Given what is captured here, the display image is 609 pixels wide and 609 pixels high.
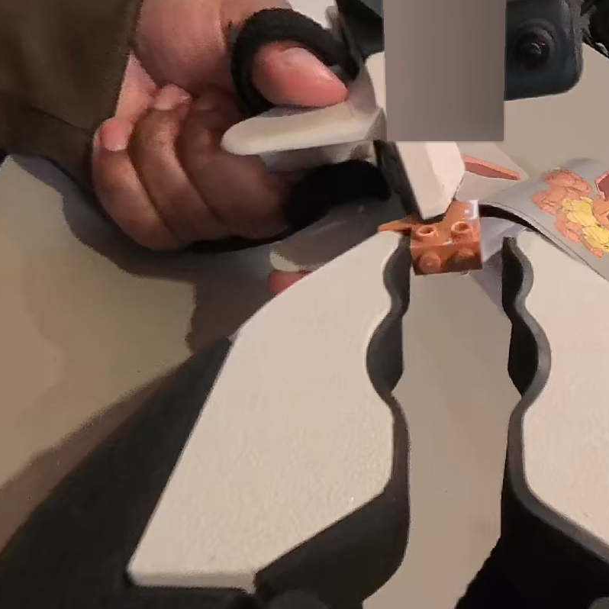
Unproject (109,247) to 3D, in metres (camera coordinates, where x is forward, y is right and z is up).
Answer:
(0.264, -0.070, 0.023)

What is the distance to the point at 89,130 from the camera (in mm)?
247

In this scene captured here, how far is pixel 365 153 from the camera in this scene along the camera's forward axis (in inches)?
8.95

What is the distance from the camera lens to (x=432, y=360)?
29.2 cm

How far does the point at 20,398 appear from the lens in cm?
22.0

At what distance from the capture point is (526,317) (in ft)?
0.310

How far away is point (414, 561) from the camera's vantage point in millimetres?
233

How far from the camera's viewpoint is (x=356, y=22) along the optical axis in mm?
188

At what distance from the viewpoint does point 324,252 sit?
0.194 metres

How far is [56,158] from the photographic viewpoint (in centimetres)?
26.5

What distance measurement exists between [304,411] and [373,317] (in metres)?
0.022

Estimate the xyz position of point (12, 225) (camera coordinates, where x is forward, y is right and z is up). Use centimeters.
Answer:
(25.3, -9.8, 2.9)

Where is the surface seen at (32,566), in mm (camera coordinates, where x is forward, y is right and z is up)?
(73, -26, -27)
